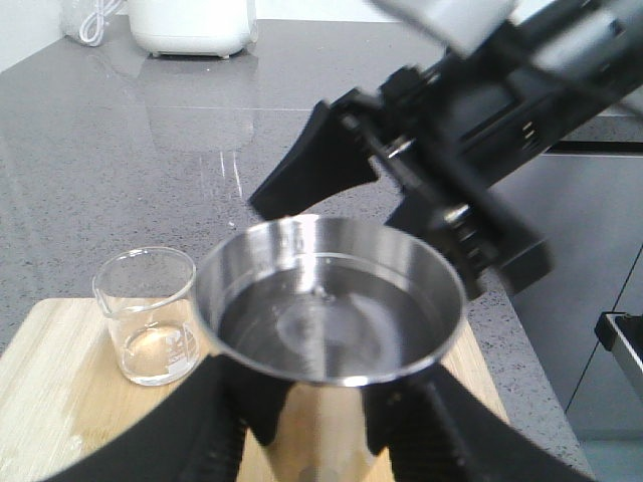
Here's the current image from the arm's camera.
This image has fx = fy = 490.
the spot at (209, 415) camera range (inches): 3
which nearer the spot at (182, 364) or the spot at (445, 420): spot at (445, 420)
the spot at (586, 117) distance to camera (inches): 9
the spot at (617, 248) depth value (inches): 33
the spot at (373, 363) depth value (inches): 4
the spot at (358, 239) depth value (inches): 4
